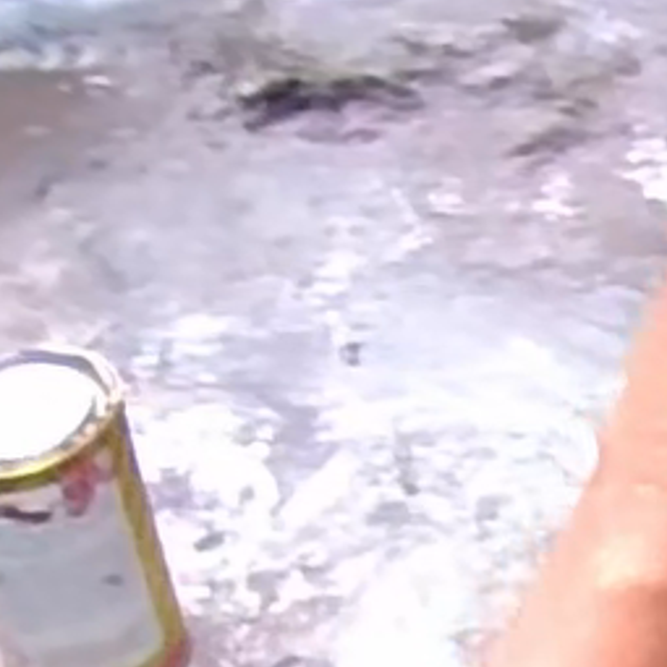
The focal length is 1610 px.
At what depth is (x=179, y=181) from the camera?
93.5 cm

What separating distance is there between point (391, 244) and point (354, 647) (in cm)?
26.8

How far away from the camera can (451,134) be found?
0.91 m

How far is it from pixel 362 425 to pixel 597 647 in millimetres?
440

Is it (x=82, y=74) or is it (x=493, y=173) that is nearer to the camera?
(x=493, y=173)

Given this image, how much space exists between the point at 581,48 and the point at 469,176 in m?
0.14

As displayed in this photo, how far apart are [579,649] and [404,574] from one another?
0.37 metres

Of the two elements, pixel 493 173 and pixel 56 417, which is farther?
pixel 493 173

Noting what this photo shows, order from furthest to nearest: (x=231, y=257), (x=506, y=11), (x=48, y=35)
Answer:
1. (x=48, y=35)
2. (x=506, y=11)
3. (x=231, y=257)

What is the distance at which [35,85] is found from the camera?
1.08 m

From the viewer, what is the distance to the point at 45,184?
967mm

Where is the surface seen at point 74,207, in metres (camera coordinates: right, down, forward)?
(-0.149, -0.073, 0.935)

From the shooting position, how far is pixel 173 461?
2.433ft

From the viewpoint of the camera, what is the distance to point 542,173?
87.0cm

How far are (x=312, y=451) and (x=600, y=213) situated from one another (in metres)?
0.22

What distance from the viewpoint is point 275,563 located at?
68.8cm

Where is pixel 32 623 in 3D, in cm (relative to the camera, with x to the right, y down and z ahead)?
(-10.8, 10.5, 59.7)

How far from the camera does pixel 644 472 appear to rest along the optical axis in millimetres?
312

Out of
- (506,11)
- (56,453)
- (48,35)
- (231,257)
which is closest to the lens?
(56,453)

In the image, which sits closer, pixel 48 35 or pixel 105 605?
pixel 105 605

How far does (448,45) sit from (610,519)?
0.68 meters

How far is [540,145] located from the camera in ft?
2.92

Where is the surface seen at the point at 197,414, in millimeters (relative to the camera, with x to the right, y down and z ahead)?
(-63, 38, 762)
